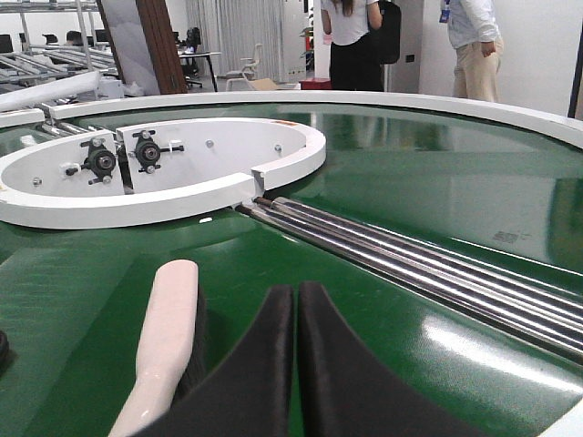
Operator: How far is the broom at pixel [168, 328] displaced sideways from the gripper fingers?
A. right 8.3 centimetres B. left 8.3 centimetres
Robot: B
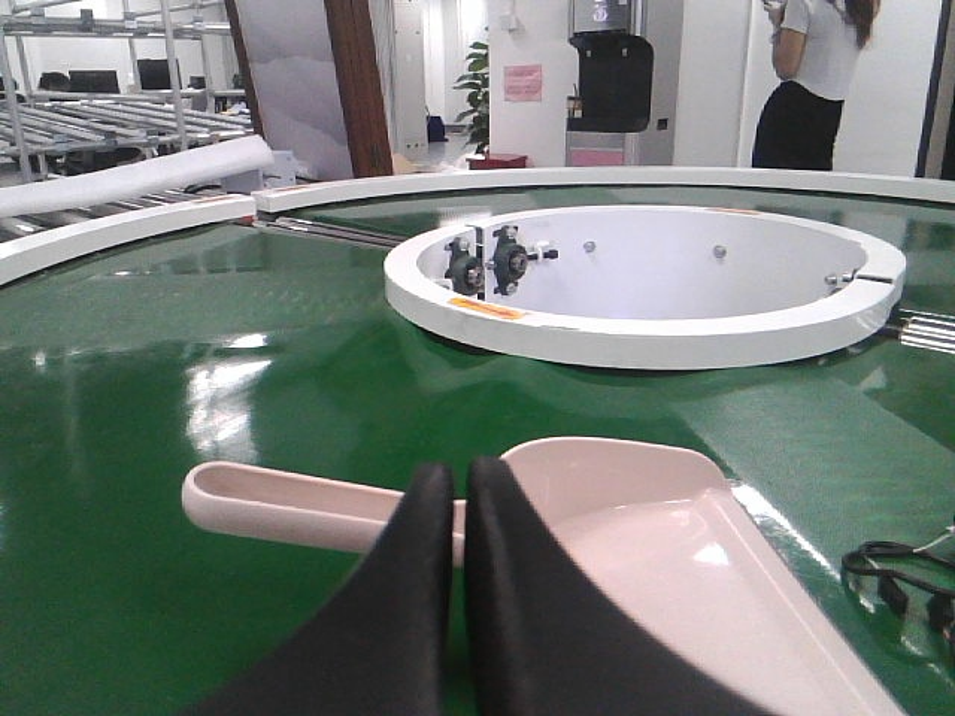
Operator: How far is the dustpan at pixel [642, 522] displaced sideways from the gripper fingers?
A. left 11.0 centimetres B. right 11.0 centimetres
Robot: B
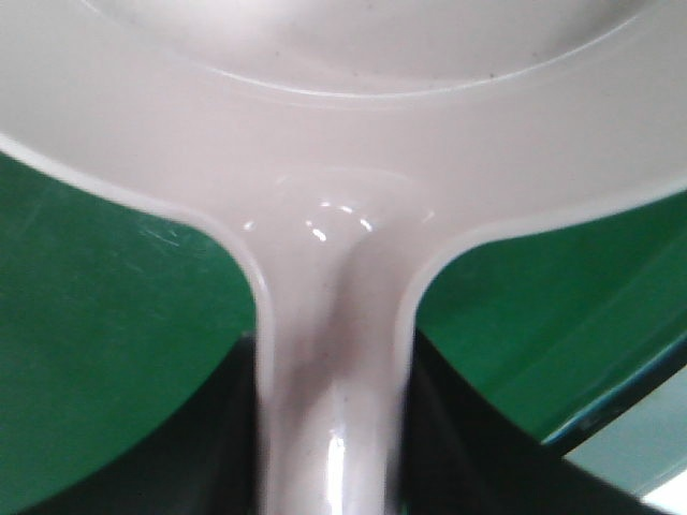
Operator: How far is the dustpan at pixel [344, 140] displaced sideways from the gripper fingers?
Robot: right 0.5 centimetres
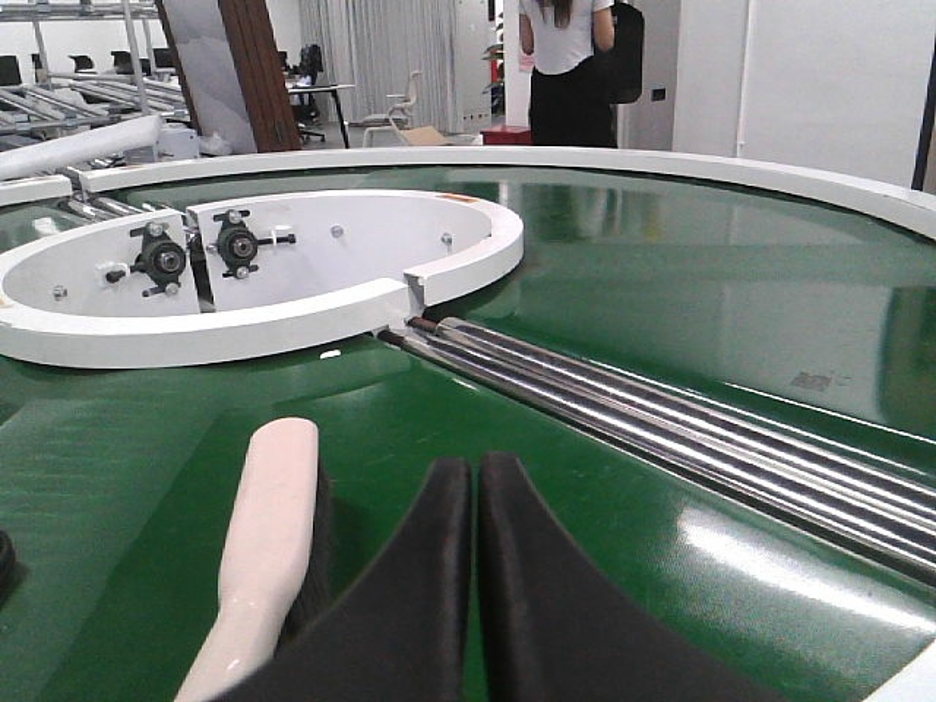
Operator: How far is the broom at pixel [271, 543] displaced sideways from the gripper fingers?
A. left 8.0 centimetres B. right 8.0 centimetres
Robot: A
